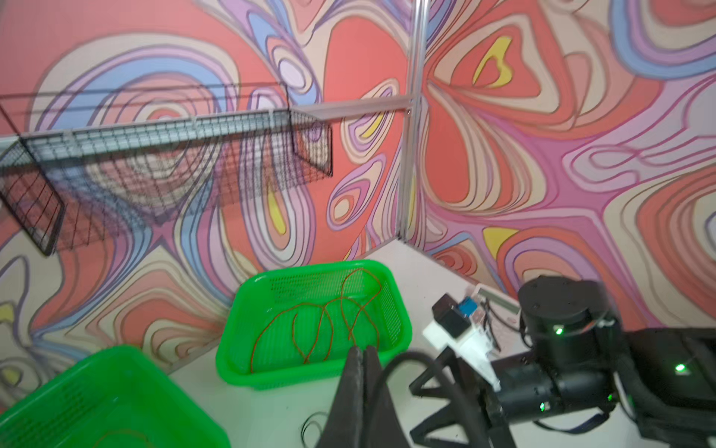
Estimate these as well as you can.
Would the spot at pixel 491,166 be more than 40 centimetres from the camera in this shot?
Answer: yes
Verify: the spot at pixel 278,132 has smaller depth from the camera than the spot at pixel 152,64.
Answer: no
What is the depth value of the spot at pixel 113,401?
Answer: 47.7 centimetres
Can you tell how far the spot at pixel 513,261 is from the camera?
Answer: 69.2 centimetres
what is distance of the spot at pixel 83,109 to the camera
Answer: 36.6 centimetres
